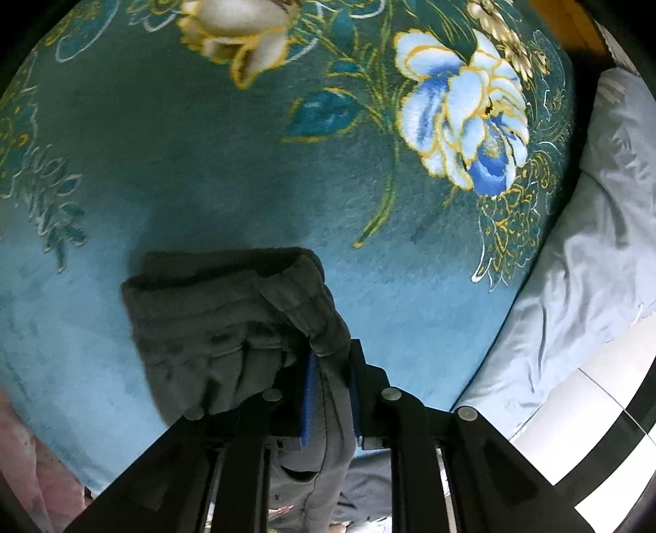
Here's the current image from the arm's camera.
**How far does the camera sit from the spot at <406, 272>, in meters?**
Roughly 0.207 meters.

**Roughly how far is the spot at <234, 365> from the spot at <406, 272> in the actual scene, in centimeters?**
Somewhere around 15.2 centimeters.

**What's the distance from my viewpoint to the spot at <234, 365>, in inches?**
Maybe 5.3 inches.

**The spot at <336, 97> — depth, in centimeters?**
Estimated at 13.5 centimeters.

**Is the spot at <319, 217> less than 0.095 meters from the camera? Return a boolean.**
false

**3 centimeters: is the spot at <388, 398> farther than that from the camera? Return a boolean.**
true

